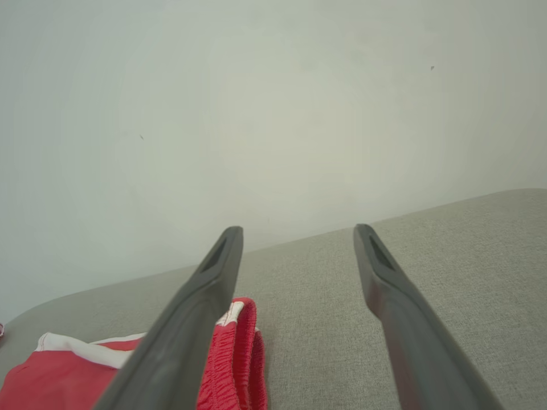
the point at (422, 312) camera distance (cm) ... 6.5
distant one of the point at (319, 203), the point at (35, 214) ... point at (35, 214)
sensor-to-point at (512, 151) distance (cm) ... 49.8
estimated depth of the point at (94, 142) (cm) ... 65.5
depth reading for the point at (148, 126) (cm) ... 62.3
distance camera to the point at (390, 122) (cm) ... 53.1
